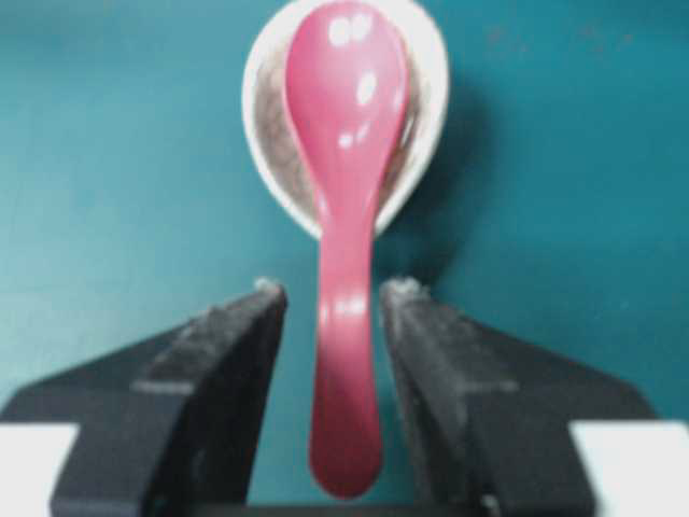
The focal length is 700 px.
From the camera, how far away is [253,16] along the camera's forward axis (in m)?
0.27

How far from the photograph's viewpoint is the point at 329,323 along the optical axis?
171 mm

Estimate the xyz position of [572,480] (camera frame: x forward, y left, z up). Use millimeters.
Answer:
(73, -24, -22)

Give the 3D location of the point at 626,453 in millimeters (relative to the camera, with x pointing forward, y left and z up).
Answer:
(77, -31, -20)

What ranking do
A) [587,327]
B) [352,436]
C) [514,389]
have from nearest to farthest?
[514,389], [352,436], [587,327]

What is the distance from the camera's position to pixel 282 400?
20.5 centimetres

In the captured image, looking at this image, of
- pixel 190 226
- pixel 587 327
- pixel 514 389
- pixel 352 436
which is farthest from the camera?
pixel 190 226

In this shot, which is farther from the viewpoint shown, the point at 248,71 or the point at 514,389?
the point at 248,71

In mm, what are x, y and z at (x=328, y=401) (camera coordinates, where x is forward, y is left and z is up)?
(173, 3, -33)

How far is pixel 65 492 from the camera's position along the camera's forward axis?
71 mm

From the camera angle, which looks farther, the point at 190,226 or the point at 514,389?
the point at 190,226

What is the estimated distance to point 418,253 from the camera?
219mm

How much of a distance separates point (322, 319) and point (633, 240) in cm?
10.4

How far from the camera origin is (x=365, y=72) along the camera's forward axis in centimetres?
20.1

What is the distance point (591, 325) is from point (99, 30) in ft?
0.72

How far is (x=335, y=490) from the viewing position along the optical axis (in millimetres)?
168

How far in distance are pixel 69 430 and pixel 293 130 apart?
5.33 inches

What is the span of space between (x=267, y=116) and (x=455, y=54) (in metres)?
0.08

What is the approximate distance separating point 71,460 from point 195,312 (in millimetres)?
148

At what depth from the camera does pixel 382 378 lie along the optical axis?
0.670ft

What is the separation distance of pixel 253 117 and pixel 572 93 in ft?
0.35

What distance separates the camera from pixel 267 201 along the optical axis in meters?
0.24

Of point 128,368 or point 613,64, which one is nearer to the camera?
point 128,368
